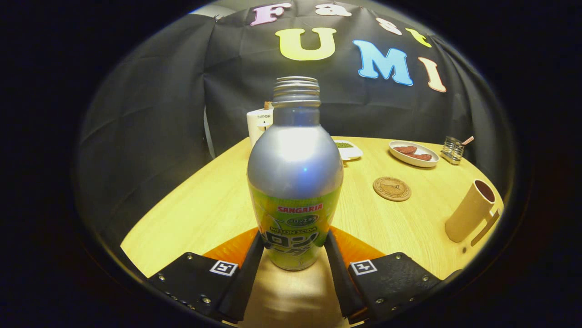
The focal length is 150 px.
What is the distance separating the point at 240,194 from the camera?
0.966ft

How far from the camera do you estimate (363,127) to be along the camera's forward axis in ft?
2.216

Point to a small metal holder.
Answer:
(453, 149)

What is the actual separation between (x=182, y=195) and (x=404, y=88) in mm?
1080

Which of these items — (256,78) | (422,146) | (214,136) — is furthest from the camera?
(214,136)

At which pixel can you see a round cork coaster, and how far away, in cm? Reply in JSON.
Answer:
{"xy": [392, 188], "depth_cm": 27.9}

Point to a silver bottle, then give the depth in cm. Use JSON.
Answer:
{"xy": [294, 172], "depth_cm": 7.5}

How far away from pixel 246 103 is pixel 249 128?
1.351 feet

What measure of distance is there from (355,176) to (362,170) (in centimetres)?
4.4

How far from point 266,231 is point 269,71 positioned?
780mm

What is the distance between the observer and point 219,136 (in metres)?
0.793

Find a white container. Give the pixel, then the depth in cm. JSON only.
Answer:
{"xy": [260, 125], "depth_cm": 36.8}

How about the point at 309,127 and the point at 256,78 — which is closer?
the point at 309,127

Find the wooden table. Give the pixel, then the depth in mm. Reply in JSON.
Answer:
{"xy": [204, 205], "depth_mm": 261}

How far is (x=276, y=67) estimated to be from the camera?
56.2 cm

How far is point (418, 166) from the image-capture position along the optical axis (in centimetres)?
34.0

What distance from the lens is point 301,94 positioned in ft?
0.239

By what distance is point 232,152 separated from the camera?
0.539 m

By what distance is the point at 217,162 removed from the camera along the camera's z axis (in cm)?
46.4

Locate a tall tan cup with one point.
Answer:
(470,209)

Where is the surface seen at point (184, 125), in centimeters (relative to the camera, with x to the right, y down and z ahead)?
(-59.7, -27.2, 60.0)

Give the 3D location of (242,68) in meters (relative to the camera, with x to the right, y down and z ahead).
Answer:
(-0.282, -0.612, 0.566)

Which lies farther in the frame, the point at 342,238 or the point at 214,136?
the point at 214,136
